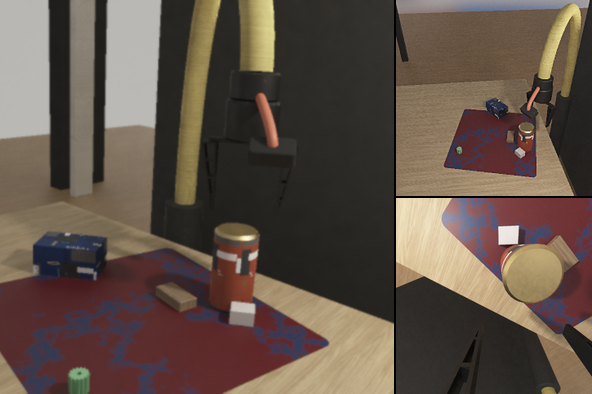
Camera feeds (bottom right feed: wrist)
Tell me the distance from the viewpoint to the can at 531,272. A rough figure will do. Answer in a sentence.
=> Looking through the camera, the can at 531,272 is about 4 in away.
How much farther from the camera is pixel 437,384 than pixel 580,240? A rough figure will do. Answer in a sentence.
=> The distance from the camera to pixel 437,384 exceeds that to pixel 580,240 by 6 in.
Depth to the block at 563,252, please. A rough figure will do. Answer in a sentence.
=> Looking through the camera, the block at 563,252 is about 8 in away.
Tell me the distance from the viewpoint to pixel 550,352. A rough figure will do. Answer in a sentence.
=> From the lens, pixel 550,352 is about 53 in away.
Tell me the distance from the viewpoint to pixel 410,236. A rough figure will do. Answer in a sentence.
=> The depth of pixel 410,236 is 8 in.
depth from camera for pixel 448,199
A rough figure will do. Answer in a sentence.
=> The range from the camera to pixel 448,199 is 7 in.
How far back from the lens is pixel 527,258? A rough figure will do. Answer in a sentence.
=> From the lens, pixel 527,258 is about 4 in away.
